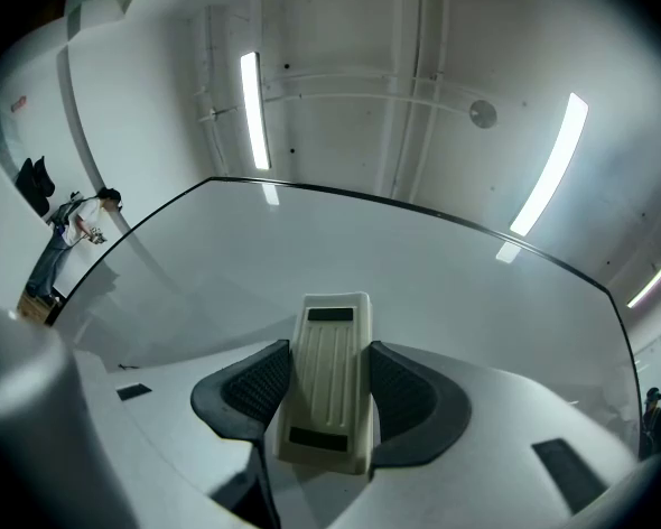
Looking through the camera, the eraser at pixel (328, 382) is about 0.091 m away.
A straight line from the eraser at pixel (328, 382) to the point at (396, 203) would be 0.287 m long.
The point at (318, 135) lies at roughly 1.664 m from the camera.
The point at (419, 142) sits 1.303 m from the camera.
The point at (396, 203) lies at roughly 0.280 m from the camera.
